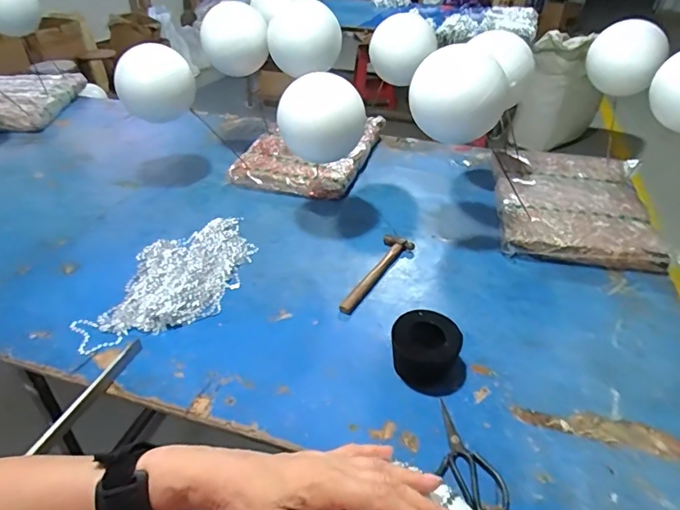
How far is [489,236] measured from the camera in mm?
1188

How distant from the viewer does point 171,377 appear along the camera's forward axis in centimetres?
82.6

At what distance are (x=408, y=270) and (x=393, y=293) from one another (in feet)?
0.31

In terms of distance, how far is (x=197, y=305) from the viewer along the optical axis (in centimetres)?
96.0

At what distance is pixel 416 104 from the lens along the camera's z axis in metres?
1.01

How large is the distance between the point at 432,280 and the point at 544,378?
0.32 metres

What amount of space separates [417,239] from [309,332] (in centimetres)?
41.8

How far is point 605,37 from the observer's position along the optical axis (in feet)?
4.31

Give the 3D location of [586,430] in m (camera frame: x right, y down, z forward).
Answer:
(0.386, 0.274, 0.747)

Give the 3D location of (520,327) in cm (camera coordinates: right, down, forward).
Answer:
(35.6, 14.1, 92.8)

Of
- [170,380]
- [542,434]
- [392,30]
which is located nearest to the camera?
[542,434]

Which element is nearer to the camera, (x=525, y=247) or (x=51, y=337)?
(x=51, y=337)

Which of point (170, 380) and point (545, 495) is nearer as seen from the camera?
point (545, 495)

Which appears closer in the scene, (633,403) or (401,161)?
(633,403)

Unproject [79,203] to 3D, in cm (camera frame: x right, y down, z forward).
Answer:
(-74.5, -14.9, 132.7)

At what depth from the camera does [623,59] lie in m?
1.30

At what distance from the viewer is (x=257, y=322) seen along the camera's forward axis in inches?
36.91

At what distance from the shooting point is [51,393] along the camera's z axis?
106.1 cm

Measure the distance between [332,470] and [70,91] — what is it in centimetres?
248.7

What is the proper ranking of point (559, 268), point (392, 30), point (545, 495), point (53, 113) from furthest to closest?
point (53, 113), point (392, 30), point (559, 268), point (545, 495)

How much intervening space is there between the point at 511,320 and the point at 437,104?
47.7 cm

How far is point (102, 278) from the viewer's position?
1.10 meters

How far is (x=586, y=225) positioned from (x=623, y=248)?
103mm
